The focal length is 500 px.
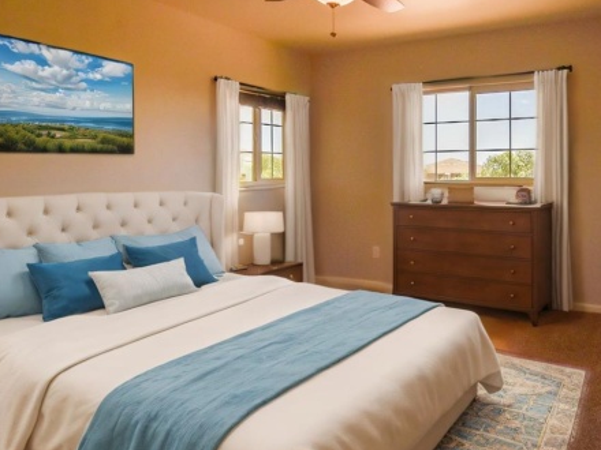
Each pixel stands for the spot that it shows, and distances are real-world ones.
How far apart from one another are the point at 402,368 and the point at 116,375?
3.59 ft

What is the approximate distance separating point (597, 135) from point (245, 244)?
3.48 meters

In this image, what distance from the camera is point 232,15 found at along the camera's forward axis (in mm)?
4373

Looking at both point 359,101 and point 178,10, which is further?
point 359,101

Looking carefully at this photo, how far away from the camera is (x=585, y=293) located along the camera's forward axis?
438 cm

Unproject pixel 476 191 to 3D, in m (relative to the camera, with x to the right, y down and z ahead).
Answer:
(1.71, -0.33, 4.65)

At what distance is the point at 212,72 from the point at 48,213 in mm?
1913

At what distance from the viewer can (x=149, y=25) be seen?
13.4ft

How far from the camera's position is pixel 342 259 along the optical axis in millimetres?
5867

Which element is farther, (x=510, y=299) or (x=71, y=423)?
(x=510, y=299)

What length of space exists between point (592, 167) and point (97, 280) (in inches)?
159

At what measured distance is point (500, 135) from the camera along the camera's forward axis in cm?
472

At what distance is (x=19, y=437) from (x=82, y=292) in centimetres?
99

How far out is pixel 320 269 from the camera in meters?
6.05

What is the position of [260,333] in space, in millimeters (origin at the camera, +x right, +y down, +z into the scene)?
(-172, 503, 2475)

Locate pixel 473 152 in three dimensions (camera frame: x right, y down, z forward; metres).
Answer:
(1.79, -0.76, 4.90)

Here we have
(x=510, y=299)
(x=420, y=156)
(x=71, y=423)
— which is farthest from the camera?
(x=420, y=156)

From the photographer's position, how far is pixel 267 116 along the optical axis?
532 centimetres

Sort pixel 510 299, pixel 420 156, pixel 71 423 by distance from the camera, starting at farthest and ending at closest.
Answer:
pixel 420 156, pixel 510 299, pixel 71 423

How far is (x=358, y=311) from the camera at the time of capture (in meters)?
2.74

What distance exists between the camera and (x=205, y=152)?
463 cm

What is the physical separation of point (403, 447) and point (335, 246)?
13.2ft

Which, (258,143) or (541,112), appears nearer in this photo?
(541,112)
